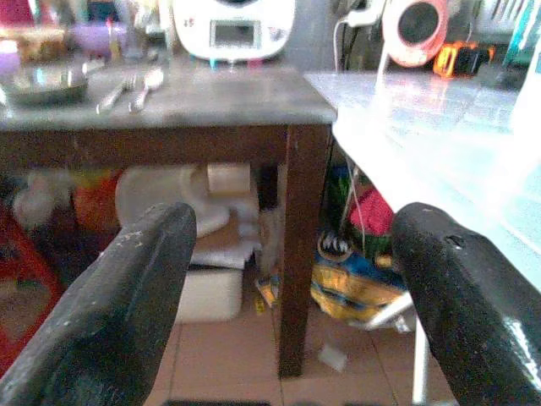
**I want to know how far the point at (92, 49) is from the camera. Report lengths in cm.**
85.4 cm

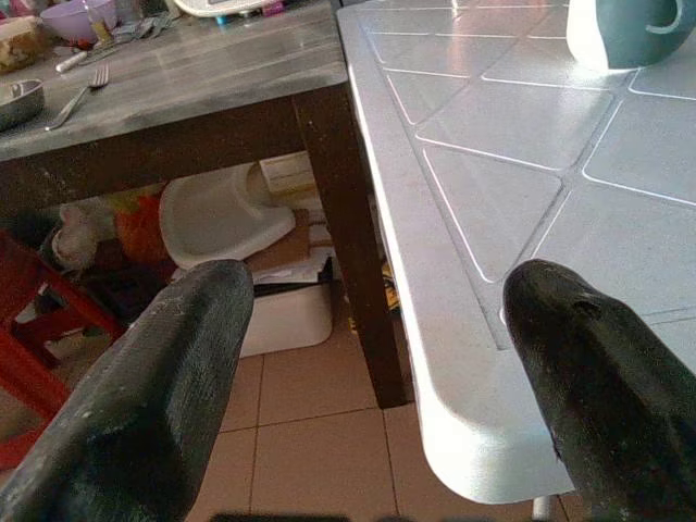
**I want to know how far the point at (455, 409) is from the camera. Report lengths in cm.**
13.4 cm

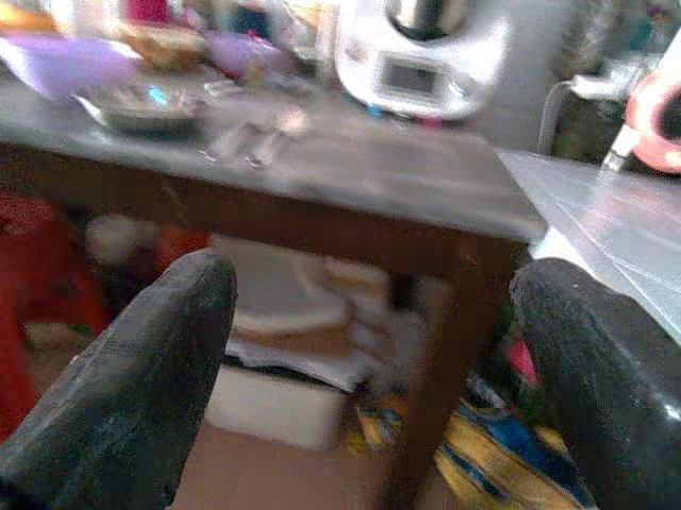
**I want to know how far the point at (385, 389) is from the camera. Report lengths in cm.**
94.4 cm

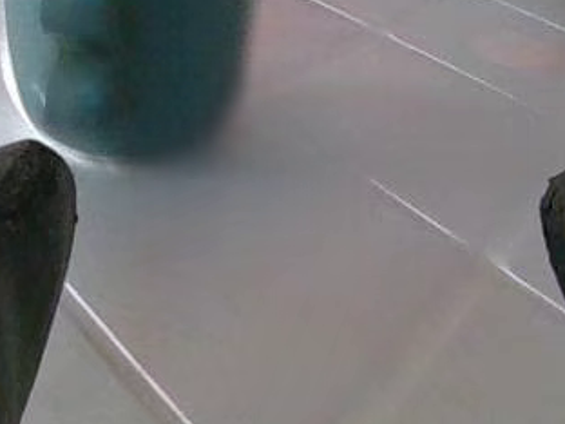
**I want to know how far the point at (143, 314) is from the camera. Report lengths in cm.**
18.5 cm

